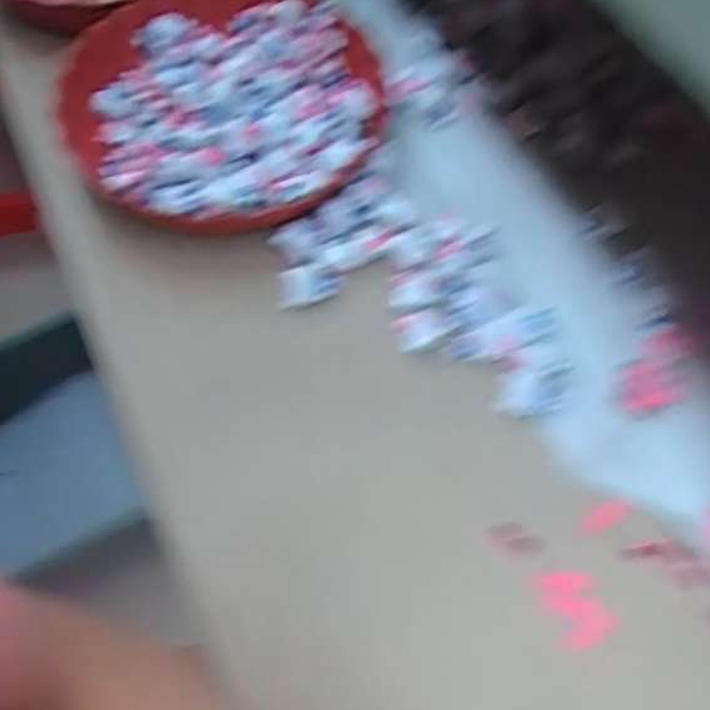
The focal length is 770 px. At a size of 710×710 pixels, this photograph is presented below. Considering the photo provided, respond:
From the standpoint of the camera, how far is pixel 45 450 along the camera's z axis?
1.184 m

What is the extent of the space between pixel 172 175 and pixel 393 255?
163 mm

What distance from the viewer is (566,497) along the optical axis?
448 mm

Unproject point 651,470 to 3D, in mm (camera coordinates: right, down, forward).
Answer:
(173, 68, 450)

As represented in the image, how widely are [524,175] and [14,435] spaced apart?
93.5 cm

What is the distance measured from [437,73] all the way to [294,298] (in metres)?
0.209

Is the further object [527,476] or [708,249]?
[708,249]

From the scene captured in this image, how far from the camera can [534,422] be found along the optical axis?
470 millimetres

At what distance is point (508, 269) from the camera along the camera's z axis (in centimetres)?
50.8

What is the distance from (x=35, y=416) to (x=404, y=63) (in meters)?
0.843

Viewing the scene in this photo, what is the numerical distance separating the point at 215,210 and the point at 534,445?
0.250 meters

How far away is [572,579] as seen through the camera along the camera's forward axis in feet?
1.404

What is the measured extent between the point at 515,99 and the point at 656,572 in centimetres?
34.8

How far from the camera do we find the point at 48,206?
550mm

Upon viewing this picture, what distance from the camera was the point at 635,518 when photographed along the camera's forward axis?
0.440 meters

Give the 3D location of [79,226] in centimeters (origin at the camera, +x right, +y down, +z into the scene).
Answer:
(-19.9, -9.3, 55.8)

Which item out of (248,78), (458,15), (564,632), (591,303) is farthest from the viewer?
(458,15)

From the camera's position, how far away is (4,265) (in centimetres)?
135.7

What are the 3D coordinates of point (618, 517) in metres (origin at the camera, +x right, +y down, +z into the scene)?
(0.151, 0.093, 0.442)

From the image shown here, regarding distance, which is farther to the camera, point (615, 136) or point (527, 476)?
point (615, 136)

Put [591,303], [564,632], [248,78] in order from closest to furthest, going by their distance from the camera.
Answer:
[564,632]
[591,303]
[248,78]

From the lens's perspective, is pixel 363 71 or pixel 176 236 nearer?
pixel 176 236

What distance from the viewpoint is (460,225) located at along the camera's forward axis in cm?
53.0
